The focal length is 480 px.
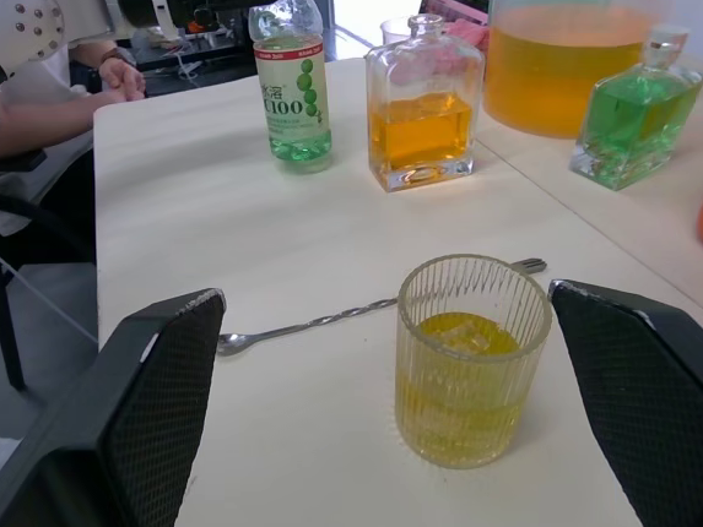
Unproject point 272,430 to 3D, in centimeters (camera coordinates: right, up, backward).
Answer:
(-4.5, -9.5, -27.1)

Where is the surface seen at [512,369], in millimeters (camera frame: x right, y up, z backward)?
(68, -45, -203)

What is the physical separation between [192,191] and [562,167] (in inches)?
14.33

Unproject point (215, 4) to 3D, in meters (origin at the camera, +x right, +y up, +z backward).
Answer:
(-0.114, 0.217, -0.397)

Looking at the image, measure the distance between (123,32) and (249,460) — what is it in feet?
1.192

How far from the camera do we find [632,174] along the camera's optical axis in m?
0.446

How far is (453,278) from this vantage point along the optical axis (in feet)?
0.811

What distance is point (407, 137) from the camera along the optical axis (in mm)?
423

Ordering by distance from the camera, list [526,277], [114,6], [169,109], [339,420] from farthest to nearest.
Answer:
[169,109]
[114,6]
[339,420]
[526,277]

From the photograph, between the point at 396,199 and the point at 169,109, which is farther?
the point at 169,109

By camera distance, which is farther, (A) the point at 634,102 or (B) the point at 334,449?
(A) the point at 634,102

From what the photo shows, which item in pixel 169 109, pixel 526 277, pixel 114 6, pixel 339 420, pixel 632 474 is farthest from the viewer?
pixel 169 109

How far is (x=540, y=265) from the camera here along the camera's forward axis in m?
0.370

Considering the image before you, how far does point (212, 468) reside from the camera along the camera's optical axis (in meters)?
0.254

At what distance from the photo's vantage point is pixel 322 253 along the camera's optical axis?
0.387 meters

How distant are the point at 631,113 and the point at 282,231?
0.313 metres

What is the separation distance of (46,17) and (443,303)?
361 millimetres

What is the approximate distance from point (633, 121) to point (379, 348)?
30.0 cm

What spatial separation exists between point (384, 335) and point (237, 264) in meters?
0.134

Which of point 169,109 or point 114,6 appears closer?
point 114,6

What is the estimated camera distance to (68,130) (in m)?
0.865

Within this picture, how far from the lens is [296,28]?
0.400 m

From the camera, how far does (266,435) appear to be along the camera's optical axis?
26.9cm
